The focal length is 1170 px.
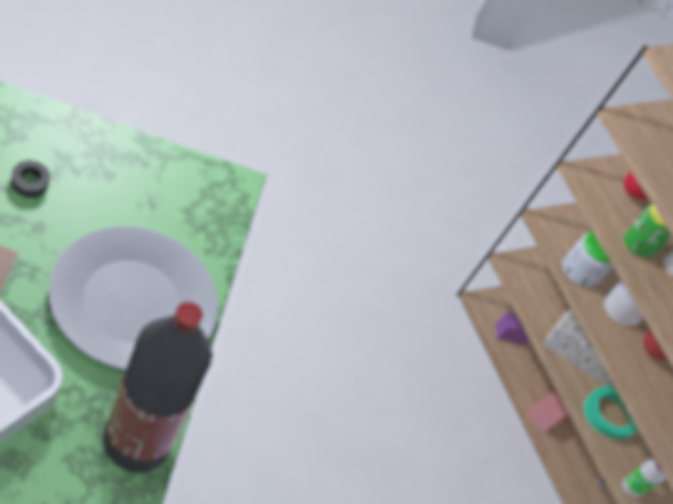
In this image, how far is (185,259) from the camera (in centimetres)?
163.6

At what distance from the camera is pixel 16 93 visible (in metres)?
1.734

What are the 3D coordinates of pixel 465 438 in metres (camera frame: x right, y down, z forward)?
(0.272, 0.404, 2.649)

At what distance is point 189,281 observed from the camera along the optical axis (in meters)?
1.622

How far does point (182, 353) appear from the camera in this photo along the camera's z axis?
1.248 m

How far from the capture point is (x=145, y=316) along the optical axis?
5.163 ft

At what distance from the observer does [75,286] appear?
1560mm

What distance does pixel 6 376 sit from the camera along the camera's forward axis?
57.22 inches

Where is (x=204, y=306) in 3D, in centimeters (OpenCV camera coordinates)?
(-17.6, 7.4, 160.2)

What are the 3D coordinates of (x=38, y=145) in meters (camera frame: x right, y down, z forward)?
(-0.432, -0.160, 1.690)

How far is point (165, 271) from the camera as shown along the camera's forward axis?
63.98 inches

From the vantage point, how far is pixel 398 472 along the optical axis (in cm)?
254.3
